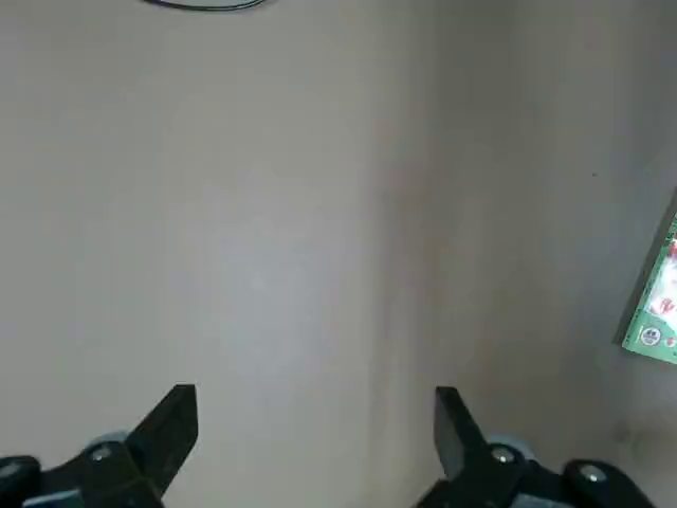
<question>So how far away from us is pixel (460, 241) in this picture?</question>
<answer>It's about 22.5 in away.</answer>
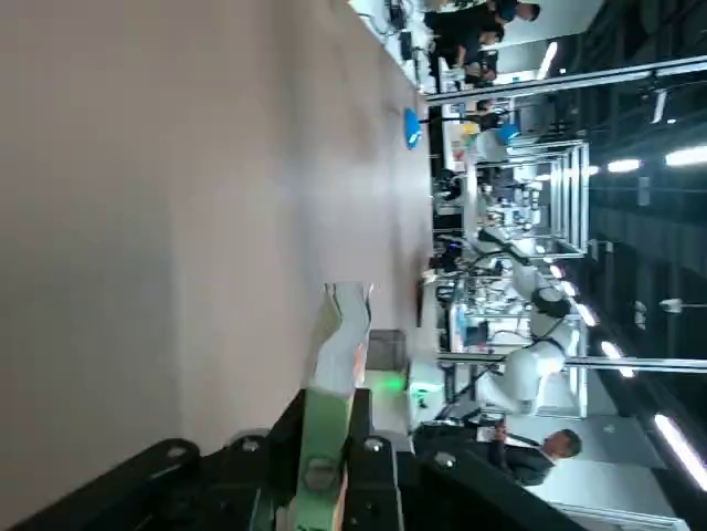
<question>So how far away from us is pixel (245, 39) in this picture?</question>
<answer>It's about 19.9 in away.</answer>
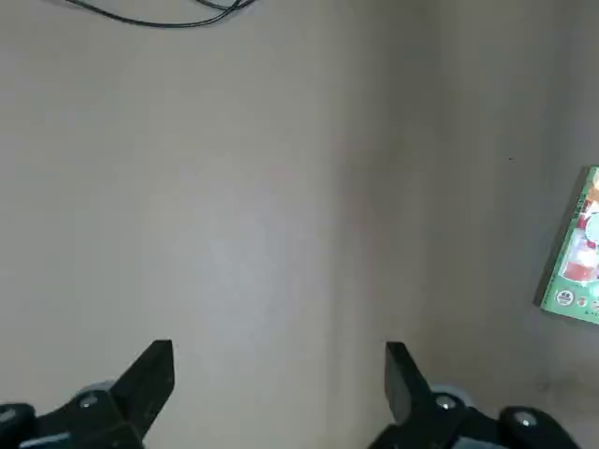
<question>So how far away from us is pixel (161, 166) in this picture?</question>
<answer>It's about 22.7 in away.</answer>
